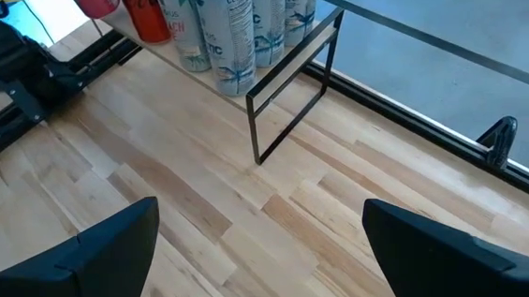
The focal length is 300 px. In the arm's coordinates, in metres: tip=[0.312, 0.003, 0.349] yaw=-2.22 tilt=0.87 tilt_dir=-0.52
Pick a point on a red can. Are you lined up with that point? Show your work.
Red can: pixel (143, 7)
Going straight down, the gripper lands at: (287, 295)
Gap right in the picture ≈ -0.169 m
Gap up in the picture ≈ 0.347 m
Picture right, in the arm's axes = (cos(yaw), sin(yaw)) = (cos(-2.22), sin(-2.22)) = (-0.605, -0.797)
Picture up, in the arm's axes = (-sin(yaw), cos(yaw)) = (0.797, -0.605)
Move = gap right × picture right + gap up × picture up = -0.169 × (-0.605, -0.797) + 0.347 × (0.797, -0.605) = (0.379, -0.075) m
New position = tip + move = (0.312, 0.003) + (0.379, -0.075) = (0.691, -0.072) m
Length of the move = √(0.379² + (-0.075)²) = 0.386 m
Lined up (within 0.02 m)? 0.386 ≥ 0.02, so no
